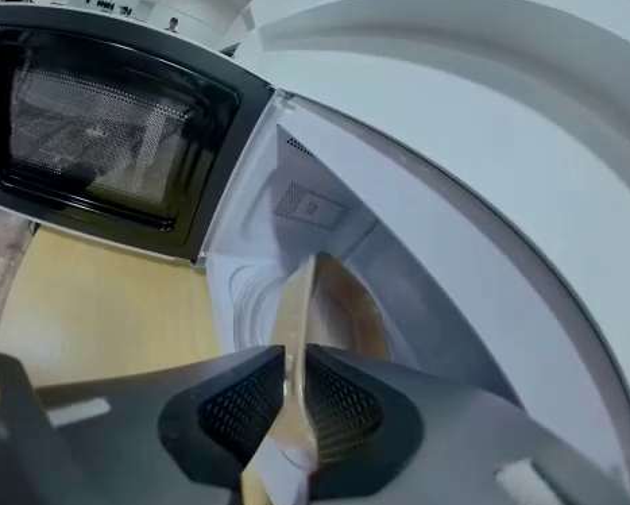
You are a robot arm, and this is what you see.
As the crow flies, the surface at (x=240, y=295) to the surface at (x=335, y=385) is 7 in.
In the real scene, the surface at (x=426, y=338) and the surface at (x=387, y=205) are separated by 12 in, point to point.
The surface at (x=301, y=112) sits 6 in from the camera.
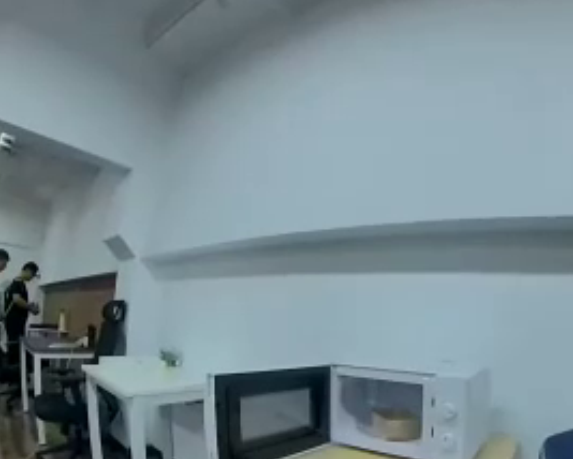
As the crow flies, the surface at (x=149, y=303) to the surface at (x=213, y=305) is 33 in.
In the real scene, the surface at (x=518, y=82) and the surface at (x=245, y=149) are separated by 57 in, point to point.
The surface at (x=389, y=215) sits 47 in from the camera.
